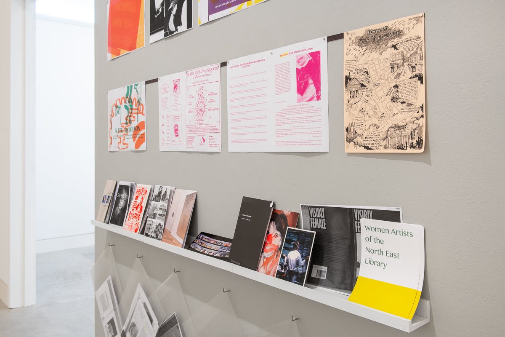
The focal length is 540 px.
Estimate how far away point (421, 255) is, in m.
1.492
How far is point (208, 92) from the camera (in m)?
2.114
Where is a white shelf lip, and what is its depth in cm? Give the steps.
Location: (288, 285)
Edge pixels: (91, 222), (424, 323)
Apparent size = √((424 - 91)² + (323 - 222)²) = 348 px
Physical size ≈ 103.6 cm
Depth = focal length × physical size / apparent size = 540 × 103.6 / 348 = 160.8 cm
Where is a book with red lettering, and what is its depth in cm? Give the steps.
Location: (137, 208)
Edge pixels: (130, 231), (144, 185)
Apparent size = √((144 - 130)² + (231 - 185)²) = 48 px
Physical size ≈ 22.4 cm
Depth = focal length × physical size / apparent size = 540 × 22.4 / 48 = 252.0 cm
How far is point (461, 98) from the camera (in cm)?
143.5
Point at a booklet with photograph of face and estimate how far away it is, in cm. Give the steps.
Location: (275, 240)
Edge pixels: (263, 273), (286, 210)
Apparent size = √((286 - 263)² + (273 - 210)²) = 67 px
Physical size ≈ 22.6 cm
Depth = focal length × physical size / apparent size = 540 × 22.6 / 67 = 182.1 cm
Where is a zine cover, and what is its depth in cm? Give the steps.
Location: (338, 242)
Edge pixels: (320, 285), (355, 207)
Apparent size = √((355 - 320)² + (285 - 207)²) = 85 px
Physical size ≈ 26.6 cm
Depth = focal length × physical size / apparent size = 540 × 26.6 / 85 = 169.0 cm
